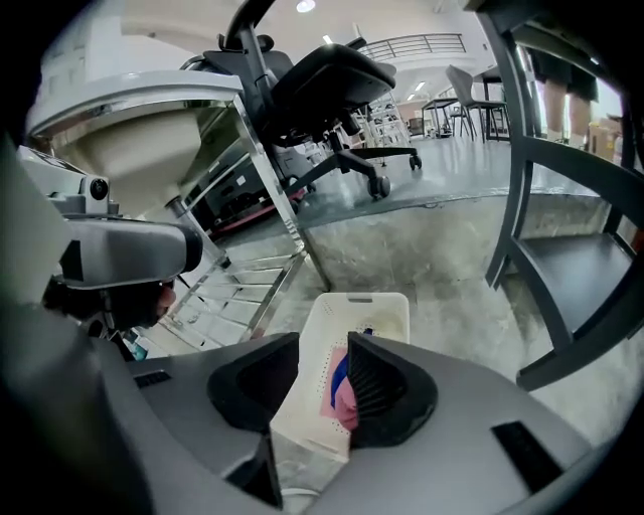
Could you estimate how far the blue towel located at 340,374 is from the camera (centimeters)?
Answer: about 36.3 cm
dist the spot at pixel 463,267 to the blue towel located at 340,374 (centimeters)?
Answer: about 49.6 cm
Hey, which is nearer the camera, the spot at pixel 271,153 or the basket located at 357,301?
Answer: the basket located at 357,301
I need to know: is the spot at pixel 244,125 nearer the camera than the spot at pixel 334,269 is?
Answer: yes
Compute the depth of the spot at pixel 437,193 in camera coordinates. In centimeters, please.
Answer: about 33.0 cm
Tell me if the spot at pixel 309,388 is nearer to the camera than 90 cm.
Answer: yes
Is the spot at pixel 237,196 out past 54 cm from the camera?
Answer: yes
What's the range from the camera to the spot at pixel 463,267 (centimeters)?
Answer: about 38.0 cm
